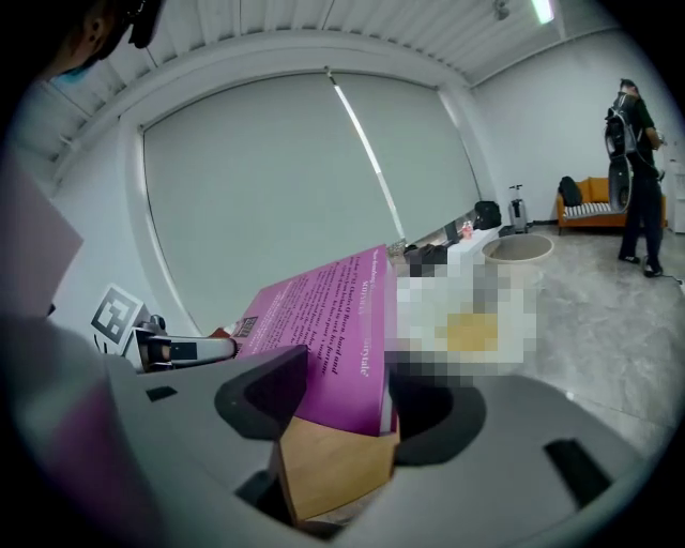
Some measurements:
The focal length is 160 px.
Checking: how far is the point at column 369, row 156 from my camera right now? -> roughly 119.0 centimetres
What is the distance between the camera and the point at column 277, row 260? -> roughly 103.6 centimetres
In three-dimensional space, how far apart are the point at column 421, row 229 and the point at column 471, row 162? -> roughly 161.4 centimetres
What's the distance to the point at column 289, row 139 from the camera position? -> roughly 96.0 centimetres
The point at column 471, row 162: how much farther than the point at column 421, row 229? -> roughly 28.3 centimetres
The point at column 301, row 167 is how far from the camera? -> roughly 102.0 centimetres
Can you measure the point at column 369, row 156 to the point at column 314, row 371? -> roughly 150.7 centimetres
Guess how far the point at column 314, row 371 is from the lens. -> roughly 9.6 centimetres
